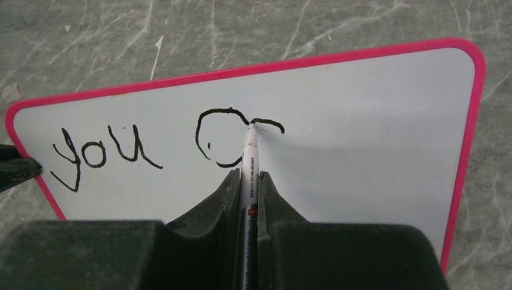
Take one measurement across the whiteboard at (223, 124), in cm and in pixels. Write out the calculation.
Physical size ≈ 34.1 cm
Endpoints: (18, 102), (468, 151)
Size in the image = √((468 − 18)² + (151 − 102)²) = 453 px
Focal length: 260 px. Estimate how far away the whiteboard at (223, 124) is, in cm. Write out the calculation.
Depth = focal length × physical size / size in the image = 260 × 34.1 / 453 = 19.6 cm
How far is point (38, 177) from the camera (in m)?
0.23
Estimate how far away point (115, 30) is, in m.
0.43
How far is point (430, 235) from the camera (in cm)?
22.1
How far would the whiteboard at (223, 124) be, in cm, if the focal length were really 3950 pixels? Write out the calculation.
Depth = focal length × physical size / size in the image = 3950 × 34.1 / 453 = 297.3 cm
